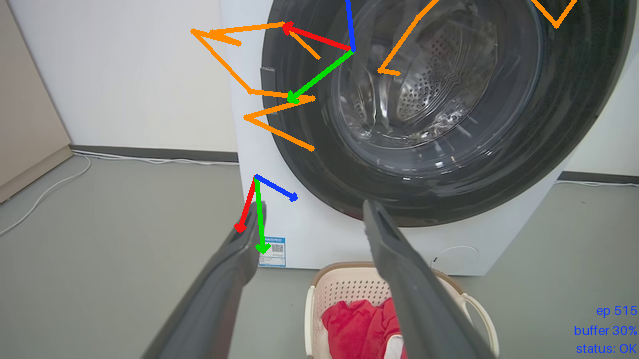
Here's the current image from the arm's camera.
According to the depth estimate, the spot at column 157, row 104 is 42.5 inches from the camera.
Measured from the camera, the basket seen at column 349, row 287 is 20.3 inches away.
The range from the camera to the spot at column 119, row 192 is 36.8 inches.
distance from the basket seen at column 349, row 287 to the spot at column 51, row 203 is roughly 43.7 inches
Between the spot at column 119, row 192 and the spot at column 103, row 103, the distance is 18.1 inches.
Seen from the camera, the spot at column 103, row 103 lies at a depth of 42.5 inches.
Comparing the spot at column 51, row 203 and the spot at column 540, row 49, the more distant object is the spot at column 51, row 203.
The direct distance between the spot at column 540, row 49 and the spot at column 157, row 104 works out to 50.1 inches.
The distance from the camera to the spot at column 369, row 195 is 17.7 inches.
